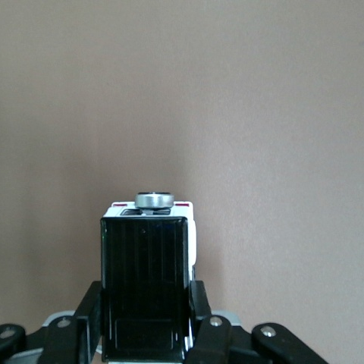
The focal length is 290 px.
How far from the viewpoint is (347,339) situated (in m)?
0.188

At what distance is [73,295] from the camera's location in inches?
7.41

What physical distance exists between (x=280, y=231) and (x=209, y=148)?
0.068m

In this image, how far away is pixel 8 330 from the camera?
0.105m

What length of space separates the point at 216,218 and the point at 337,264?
0.081 meters

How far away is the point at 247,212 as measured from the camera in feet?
0.617

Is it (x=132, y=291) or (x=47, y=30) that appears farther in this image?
(x=47, y=30)

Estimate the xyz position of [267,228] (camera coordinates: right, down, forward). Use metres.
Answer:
(0.054, 0.029, 0.188)

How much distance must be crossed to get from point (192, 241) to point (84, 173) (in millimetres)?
84

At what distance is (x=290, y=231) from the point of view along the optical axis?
0.188 m

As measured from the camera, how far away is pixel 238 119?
18.8cm

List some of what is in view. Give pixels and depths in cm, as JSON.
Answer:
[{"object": "grey spare wheel", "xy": [154, 200], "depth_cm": 14.4}]

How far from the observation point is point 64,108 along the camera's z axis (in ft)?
0.616

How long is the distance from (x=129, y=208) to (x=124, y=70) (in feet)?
0.306

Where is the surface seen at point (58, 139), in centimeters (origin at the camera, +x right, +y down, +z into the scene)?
(-8.1, -2.8, 18.8)

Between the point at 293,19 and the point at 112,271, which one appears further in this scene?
the point at 293,19

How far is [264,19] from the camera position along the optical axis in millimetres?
188
